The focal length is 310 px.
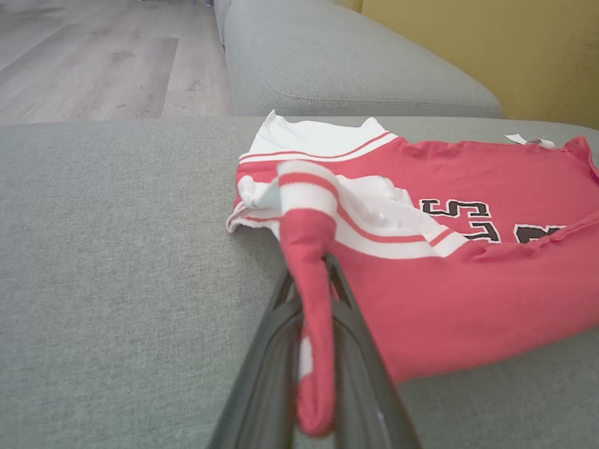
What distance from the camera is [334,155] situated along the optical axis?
0.283 meters

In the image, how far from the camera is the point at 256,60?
672 mm

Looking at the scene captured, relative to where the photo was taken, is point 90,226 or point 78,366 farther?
point 90,226

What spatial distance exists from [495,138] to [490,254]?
0.913 ft

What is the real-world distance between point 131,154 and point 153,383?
0.684 ft

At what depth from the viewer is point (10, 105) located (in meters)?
1.106

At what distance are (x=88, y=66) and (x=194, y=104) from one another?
2.179 feet

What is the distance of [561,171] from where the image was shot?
12.12 inches

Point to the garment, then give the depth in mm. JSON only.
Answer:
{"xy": [473, 274], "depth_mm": 171}

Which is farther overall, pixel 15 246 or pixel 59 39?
pixel 59 39

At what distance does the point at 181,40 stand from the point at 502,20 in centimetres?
182.3

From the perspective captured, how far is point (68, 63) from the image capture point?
1.448m

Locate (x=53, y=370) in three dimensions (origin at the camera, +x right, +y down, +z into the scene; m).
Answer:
(-0.113, 0.067, 0.136)

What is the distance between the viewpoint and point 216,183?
24.6 centimetres

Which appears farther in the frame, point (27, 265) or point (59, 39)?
point (59, 39)

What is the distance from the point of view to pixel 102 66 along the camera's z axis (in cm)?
146.5

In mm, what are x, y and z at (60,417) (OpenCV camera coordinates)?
(-102, 82, 124)

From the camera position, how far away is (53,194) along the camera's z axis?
0.225m
